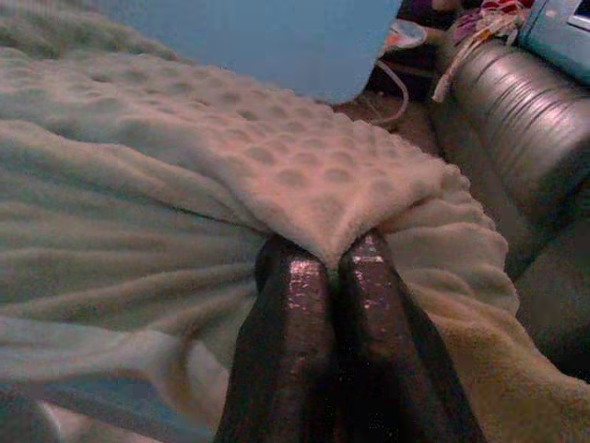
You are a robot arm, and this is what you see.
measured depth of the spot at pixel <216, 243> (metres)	0.101
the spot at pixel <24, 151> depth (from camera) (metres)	0.104
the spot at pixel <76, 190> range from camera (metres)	0.104
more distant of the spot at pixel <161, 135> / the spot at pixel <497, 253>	spot at pixel <497, 253>
